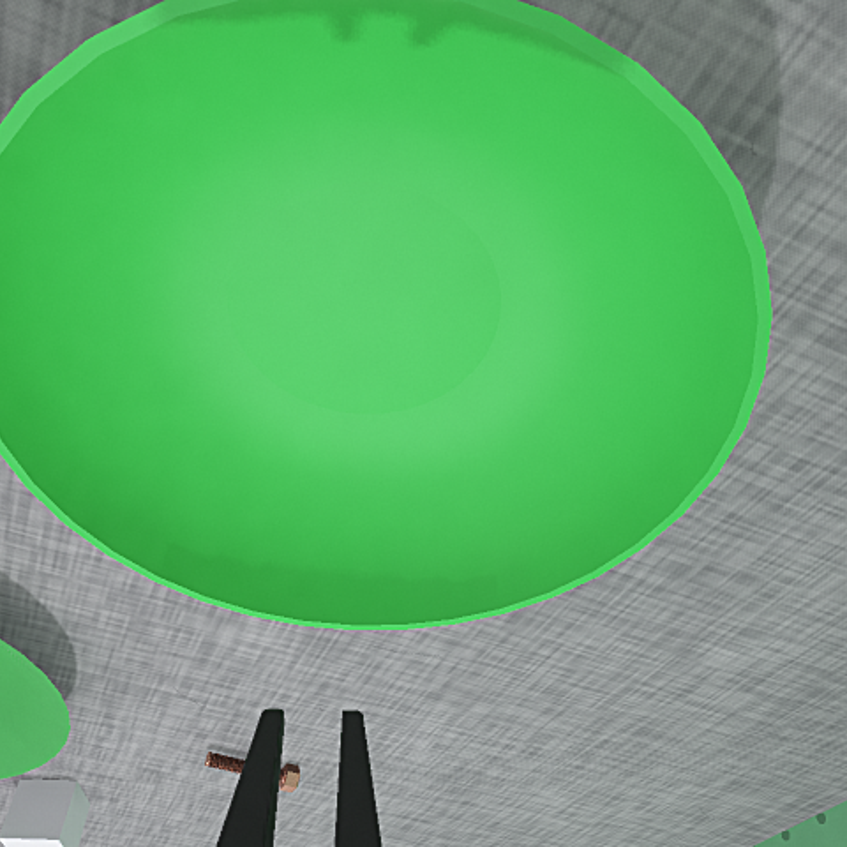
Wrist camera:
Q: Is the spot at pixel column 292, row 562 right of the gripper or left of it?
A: Left for the spot at pixel column 292, row 562.
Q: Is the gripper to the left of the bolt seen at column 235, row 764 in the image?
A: no
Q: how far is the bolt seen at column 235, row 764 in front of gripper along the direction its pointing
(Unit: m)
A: 0.135 metres along the approach axis.
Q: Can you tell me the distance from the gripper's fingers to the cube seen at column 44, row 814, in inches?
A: Close to 16.0 inches.
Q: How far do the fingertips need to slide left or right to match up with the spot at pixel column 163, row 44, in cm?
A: About 3.2 centimetres to the left, I think.
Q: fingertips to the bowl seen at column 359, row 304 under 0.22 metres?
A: yes
